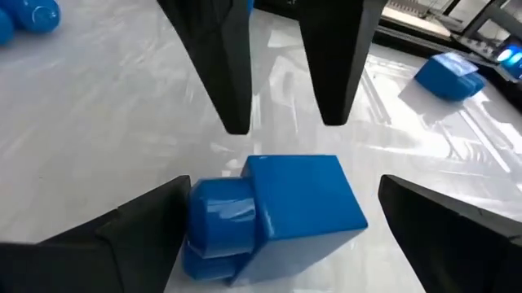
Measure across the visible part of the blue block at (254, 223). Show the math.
Actual size ≈ 7.0 cm
Opposite edges: (184, 256), (347, 180)
Size in the image = √((347 - 184)² + (256 - 180)²) = 180 px
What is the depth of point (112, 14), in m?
0.245
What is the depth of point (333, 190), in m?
0.095
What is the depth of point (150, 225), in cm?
7.4
